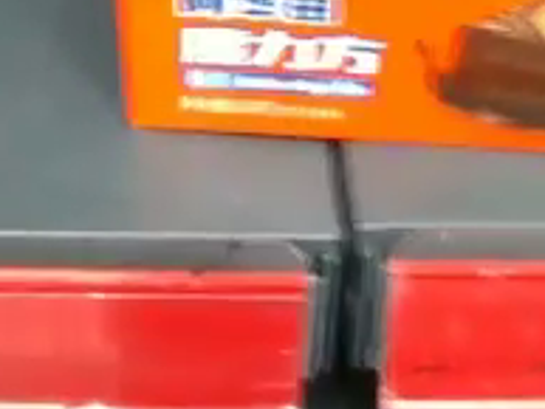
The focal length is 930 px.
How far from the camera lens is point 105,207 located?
9.39 inches

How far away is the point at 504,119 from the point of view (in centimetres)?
25.4

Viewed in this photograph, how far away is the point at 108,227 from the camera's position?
234 mm

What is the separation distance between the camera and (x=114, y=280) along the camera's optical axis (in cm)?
23.1

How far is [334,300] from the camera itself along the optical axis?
9.67 inches

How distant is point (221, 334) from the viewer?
0.239 meters

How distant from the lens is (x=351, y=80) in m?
0.247

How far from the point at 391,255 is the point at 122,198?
71mm

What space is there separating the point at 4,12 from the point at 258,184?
0.370 ft

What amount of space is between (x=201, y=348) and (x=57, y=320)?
0.126 feet

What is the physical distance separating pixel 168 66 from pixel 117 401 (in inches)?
3.61

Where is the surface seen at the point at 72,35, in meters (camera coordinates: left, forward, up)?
(0.064, 0.292, 0.053)

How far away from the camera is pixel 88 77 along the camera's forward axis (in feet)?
0.910

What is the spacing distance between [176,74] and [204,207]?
1.42 inches

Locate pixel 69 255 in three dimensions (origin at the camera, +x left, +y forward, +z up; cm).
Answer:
(5.2, 23.2, -1.3)

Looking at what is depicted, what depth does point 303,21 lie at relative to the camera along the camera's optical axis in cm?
23.5

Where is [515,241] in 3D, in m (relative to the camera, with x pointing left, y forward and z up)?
(-0.062, 0.242, -0.010)
